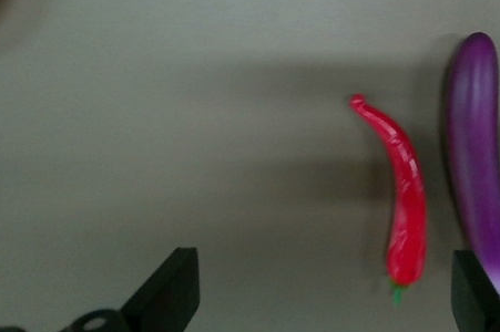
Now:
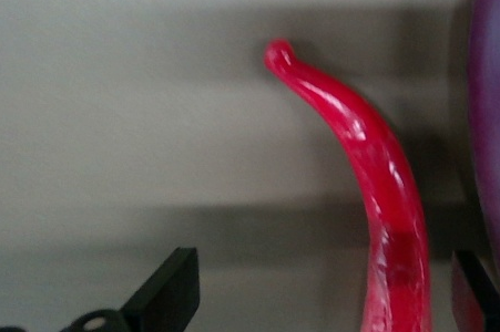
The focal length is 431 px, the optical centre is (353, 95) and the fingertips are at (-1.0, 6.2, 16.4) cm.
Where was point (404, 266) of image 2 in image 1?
[414, 206]
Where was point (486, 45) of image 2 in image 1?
[453, 102]
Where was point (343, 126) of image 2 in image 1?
[386, 136]
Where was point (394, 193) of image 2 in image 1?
[409, 170]
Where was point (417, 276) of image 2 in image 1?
[420, 211]
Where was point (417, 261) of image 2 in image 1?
[420, 204]
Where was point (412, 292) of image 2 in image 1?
[418, 218]
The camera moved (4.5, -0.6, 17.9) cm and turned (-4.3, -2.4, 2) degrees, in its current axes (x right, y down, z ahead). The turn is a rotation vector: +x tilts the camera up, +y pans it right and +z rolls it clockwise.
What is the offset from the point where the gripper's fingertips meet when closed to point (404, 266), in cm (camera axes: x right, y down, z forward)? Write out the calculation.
In image 1: (414, 206)
Lens distortion: small
Corrected for the turn = (414, 206) rotated by (4.3, 2.4, -2) degrees = (435, 170)
Parallax in y = 170 − 266 = -96 px
Pixels from centre = 170 − 95 = 75 px
Depth = (focal length × move down − pixels from centre × move ahead) ÷ parallax = (431 × (-0.6) − 75 × 17.9) ÷ (-96) = (-258.6 − 1342.5) ÷ (-96) = -1601.1 ÷ (-96) = 16.7 cm
Right of the camera = (x − centre x) × depth ÷ focal length = (404 − 353) × 16.7 ÷ 431 = 2.0 cm
Down from the camera = (y − centre y) × depth ÷ focal length = (266 − 95) × 16.7 ÷ 431 = 6.6 cm
Offset = (right, down, depth) − fingertips = (2.0, 6.6, 16.7) − (-1.0, 6.2, 16.4) = (3.0, 0.4, 0.3) cm
Is that point where the fingertips would close? maybe
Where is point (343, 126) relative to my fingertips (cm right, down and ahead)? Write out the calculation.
In image 1: (386, 136)
Lens distortion: small
Corrected for the turn = (386, 136) rotated by (4.3, 2.4, -2) degrees = (405, 102)
Parallax in x = 405 − 343 = 62 px
Pixels from centre = 405 − 353 = 52 px
Depth = (focal length × move right − pixels from centre × move ahead) ÷ parallax = (431 × 4.5 − 52 × 17.9) ÷ 62 = (1939.5 − 930.8) ÷ 62 = 1008.7 ÷ 62 = 16.3 cm
Right of the camera = (x − centre x) × depth ÷ focal length = (343 − 353) × 16.3 ÷ 431 = -0.4 cm
Down from the camera = (y − centre y) × depth ÷ focal length = (126 − 95) × 16.3 ÷ 431 = 1.2 cm
Offset = (right, down, depth) − fingertips = (-0.4, 1.2, 16.3) − (-1.0, 6.2, 16.4) = (0.6, -5.0, -0.1) cm
Is that point where the fingertips would close? no
